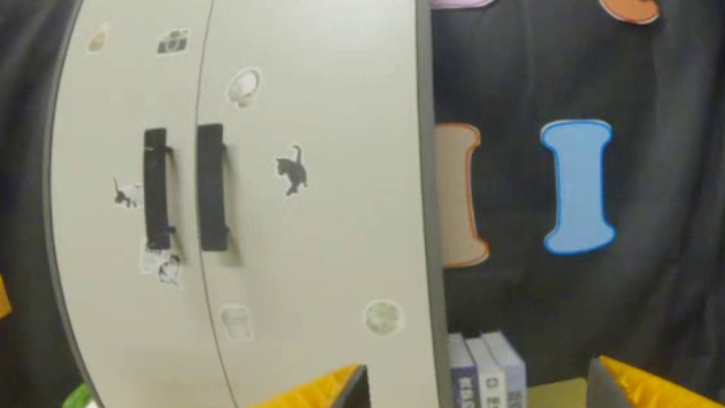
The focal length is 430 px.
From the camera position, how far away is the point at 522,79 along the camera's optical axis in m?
0.746

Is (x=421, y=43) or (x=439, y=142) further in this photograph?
(x=439, y=142)

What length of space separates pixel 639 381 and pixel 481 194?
70.4 centimetres

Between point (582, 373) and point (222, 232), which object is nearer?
point (222, 232)

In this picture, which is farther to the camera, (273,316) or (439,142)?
(439,142)

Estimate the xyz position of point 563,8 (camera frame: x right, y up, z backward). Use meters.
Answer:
(0.388, 0.463, -0.707)

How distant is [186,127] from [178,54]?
0.110m

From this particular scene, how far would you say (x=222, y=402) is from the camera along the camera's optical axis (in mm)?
486

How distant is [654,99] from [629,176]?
197mm

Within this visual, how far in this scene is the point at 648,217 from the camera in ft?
2.338

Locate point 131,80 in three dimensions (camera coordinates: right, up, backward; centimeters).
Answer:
(-31.4, 17.2, -47.3)

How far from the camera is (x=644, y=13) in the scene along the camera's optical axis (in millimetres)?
653

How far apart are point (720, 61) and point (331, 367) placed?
0.963m

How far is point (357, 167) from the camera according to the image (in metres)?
0.430

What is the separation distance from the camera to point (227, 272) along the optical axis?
0.462 m

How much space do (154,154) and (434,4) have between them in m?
0.643

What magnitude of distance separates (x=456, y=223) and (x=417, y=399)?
0.434 meters

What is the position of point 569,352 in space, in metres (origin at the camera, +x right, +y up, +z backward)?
(0.453, -0.395, -0.823)

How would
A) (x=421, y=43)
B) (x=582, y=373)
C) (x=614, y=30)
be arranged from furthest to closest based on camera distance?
(x=582, y=373) > (x=614, y=30) > (x=421, y=43)

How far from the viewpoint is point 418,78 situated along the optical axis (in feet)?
1.366

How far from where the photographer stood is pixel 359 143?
42.9cm

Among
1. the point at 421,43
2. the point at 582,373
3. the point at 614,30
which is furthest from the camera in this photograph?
the point at 582,373

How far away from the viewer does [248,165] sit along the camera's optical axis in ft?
1.467
